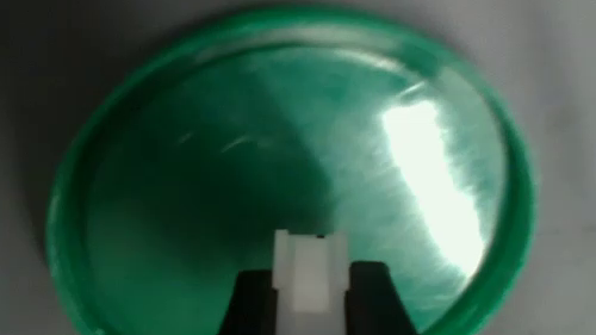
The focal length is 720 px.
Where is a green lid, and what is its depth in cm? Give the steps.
Location: (194, 184)
Opposite edges: (46, 228), (528, 161)
Size in pixels = √((528 - 46)² + (228 - 161)²) = 487 px
Real size ≈ 8.2 cm
Distance from the camera = focal length × real size / size in pixels = 720 × 8.2 / 487 = 12.1 cm
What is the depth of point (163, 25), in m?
0.111
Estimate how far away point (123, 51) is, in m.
0.113
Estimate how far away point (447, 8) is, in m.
0.113
